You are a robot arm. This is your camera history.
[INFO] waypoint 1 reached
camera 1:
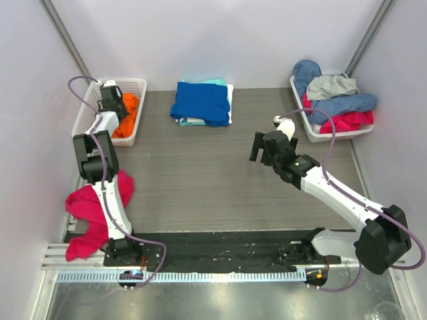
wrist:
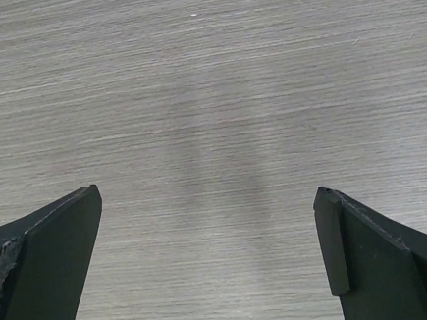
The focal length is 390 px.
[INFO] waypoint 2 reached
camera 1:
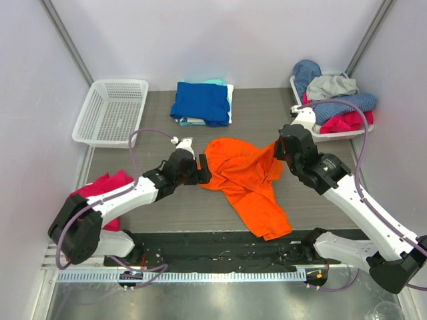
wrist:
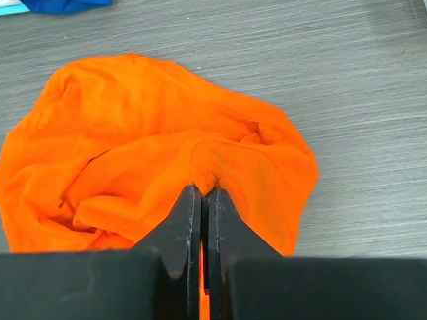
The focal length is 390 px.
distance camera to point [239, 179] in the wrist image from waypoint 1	29.0 centimeters.
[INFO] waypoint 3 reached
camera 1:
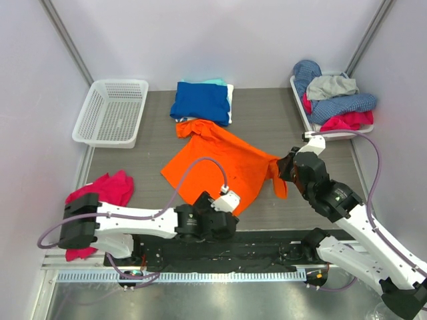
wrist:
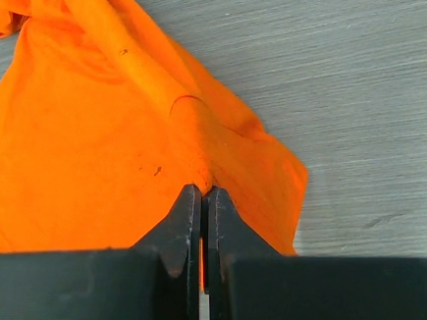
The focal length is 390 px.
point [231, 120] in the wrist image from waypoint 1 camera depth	29.2 centimeters.
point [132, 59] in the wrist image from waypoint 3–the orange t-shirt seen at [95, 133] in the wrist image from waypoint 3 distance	18.6 centimeters.
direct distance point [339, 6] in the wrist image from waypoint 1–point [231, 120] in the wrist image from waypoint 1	11.7 centimeters.
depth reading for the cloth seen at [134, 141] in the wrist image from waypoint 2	39.6 centimeters.
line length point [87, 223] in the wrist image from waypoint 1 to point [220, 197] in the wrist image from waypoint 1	16.3 centimeters.
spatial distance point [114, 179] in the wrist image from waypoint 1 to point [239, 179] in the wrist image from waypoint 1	9.9 centimeters.
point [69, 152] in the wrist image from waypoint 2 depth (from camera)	40.2 centimeters.
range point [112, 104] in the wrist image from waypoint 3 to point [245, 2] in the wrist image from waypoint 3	18.0 centimeters.
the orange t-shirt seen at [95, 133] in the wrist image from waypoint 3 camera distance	42.4 centimeters.
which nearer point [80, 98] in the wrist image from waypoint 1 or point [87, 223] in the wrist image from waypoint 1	Point [87, 223] in the wrist image from waypoint 1.
